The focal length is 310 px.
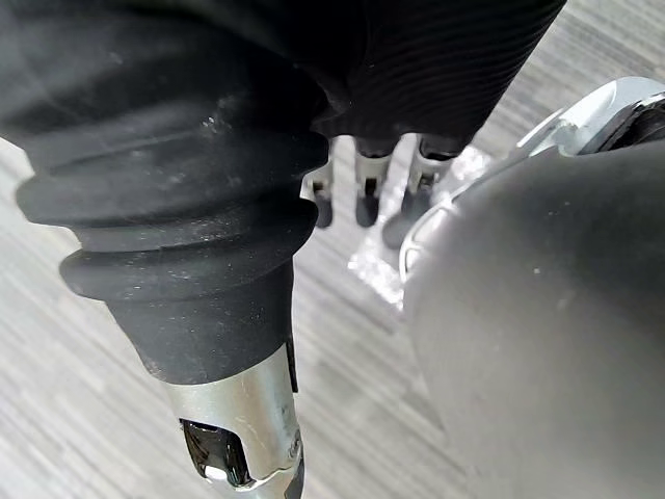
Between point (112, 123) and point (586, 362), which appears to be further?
point (586, 362)

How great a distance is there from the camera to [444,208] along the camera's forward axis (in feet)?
0.51

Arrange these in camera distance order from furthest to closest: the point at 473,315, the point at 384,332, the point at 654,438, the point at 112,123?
the point at 384,332, the point at 473,315, the point at 654,438, the point at 112,123

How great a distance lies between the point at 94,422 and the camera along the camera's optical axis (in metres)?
0.77

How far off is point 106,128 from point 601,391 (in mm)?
109

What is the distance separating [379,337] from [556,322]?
51.1 centimetres

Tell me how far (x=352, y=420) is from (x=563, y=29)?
2.505ft

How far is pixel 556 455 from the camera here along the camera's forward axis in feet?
0.26

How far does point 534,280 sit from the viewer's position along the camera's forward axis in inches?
3.69

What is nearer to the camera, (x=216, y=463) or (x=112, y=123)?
(x=112, y=123)

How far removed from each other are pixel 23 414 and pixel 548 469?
3.914 feet

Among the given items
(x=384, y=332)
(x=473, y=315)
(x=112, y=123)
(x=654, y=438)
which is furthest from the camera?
(x=384, y=332)

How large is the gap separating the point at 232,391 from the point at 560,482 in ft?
0.28

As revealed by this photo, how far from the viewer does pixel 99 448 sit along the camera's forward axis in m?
0.78

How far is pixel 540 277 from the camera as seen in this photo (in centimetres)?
9.2

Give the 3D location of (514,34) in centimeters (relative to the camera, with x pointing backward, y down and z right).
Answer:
(-6.5, -4.8, 4.0)

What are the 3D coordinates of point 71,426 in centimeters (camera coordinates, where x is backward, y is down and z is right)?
(-78.9, 41.8, -64.5)

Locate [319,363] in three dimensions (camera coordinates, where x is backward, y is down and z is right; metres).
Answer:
(-0.610, 0.196, -0.009)

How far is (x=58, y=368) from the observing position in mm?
770

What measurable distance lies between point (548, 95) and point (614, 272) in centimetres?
58.0

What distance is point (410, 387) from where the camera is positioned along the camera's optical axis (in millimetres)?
579

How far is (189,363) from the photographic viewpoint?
0.07 metres

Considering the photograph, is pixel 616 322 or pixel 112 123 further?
pixel 616 322
